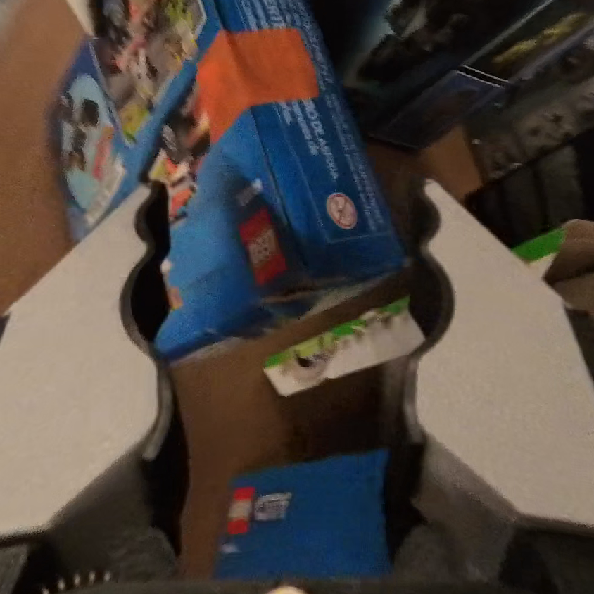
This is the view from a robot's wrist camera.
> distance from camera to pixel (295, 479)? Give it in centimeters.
Around 25.1 centimeters.
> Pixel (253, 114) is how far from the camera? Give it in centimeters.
Around 15.7 centimeters.
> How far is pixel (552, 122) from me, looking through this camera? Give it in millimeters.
Around 464 millimeters.
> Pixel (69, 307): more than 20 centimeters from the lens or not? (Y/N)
N.
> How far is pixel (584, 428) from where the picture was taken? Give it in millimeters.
Around 75 millimeters.
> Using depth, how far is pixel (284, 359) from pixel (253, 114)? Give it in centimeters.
Around 17.4 centimeters.
